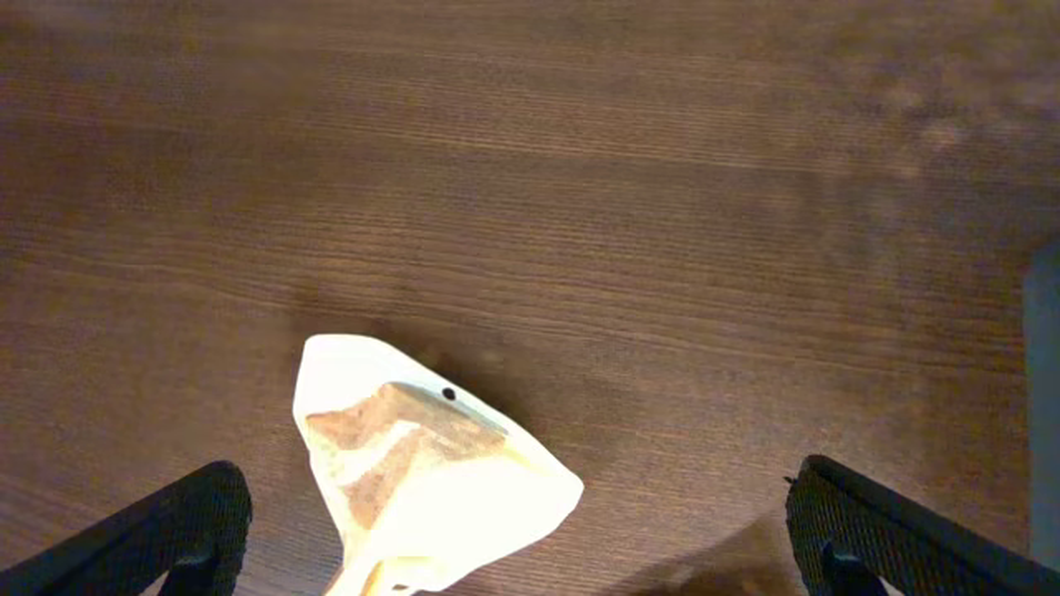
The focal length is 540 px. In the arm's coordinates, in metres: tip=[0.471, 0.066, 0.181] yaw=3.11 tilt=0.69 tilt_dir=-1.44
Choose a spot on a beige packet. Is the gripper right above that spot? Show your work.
Beige packet: pixel (448, 489)
Where the gripper would land: (575, 444)
Offset right in the image ≈ -0.054 m
Offset up in the image ≈ -0.019 m
Image right, in the arm's axes = (cos(yaw), sin(yaw)) = (cos(3.11), sin(3.11)) = (-1.000, 0.032)
Image up, in the arm's axes = (-sin(yaw), cos(yaw)) = (-0.032, -1.000)
Move = offset right · image right + offset up · image up = -0.054 · (-1.000, 0.032) + (-0.019) · (-0.032, -1.000) = (0.055, 0.017) m
Target = tip + move = (0.471, 0.066) + (0.055, 0.017) = (0.526, 0.083) m
Distance to move = √(0.055² + 0.017²) = 0.058 m
Lined up (within 0.02 m)? 0.058 ≥ 0.02, so no
